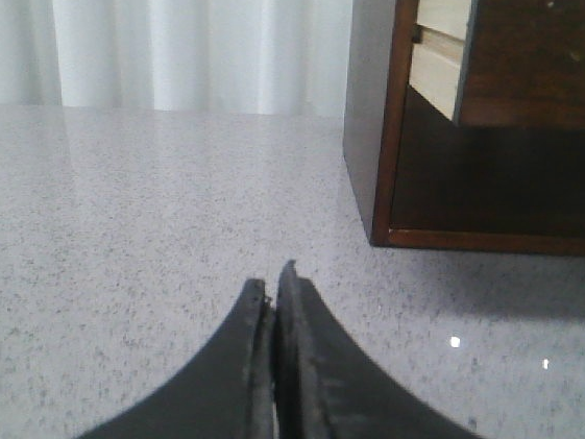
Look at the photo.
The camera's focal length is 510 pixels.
Of the spot at (342, 95) and the spot at (289, 232), the one farther from the camera is the spot at (342, 95).
Of the spot at (333, 139) and the spot at (550, 287), the one farther from the camera is the spot at (333, 139).
From the lens, the spot at (407, 151) is about 34.1 centimetres away.
